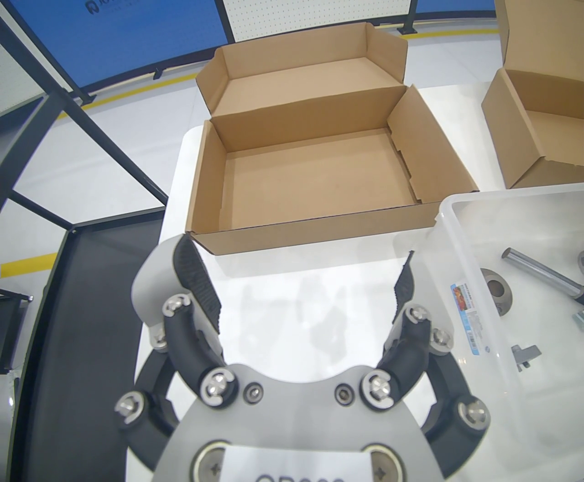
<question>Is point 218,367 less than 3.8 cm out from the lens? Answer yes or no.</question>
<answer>no</answer>
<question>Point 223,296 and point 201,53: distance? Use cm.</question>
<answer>about 199.1 cm</answer>
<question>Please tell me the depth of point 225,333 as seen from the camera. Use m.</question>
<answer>about 0.256 m</answer>
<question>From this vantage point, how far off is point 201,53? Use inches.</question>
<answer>about 60.0 in</answer>
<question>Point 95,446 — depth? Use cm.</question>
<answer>about 32.8 cm</answer>
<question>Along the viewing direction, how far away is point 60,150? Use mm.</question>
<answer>about 1365 mm</answer>
